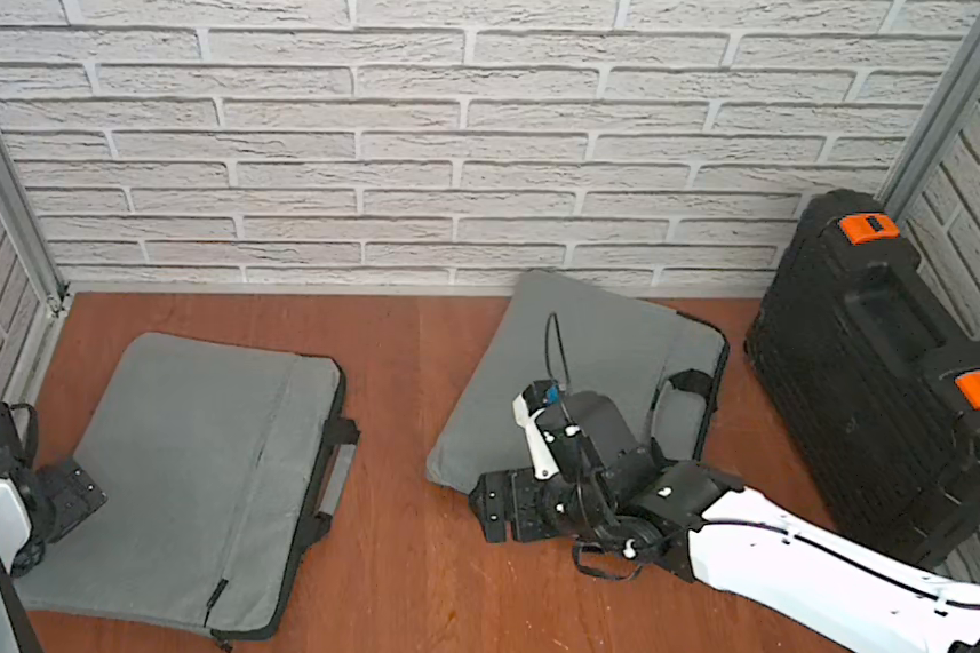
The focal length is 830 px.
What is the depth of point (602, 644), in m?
0.90
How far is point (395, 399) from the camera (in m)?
1.10
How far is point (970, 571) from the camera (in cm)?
99.6
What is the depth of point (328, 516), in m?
0.99
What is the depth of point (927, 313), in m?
0.83
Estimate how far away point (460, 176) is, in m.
1.13
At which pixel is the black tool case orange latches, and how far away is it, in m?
(897, 415), 0.855 m
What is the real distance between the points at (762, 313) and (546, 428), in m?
0.56
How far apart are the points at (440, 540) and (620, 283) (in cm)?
52.7
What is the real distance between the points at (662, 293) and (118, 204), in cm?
80.7
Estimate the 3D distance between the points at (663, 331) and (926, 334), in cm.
36.6
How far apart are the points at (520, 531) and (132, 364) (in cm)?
60.8
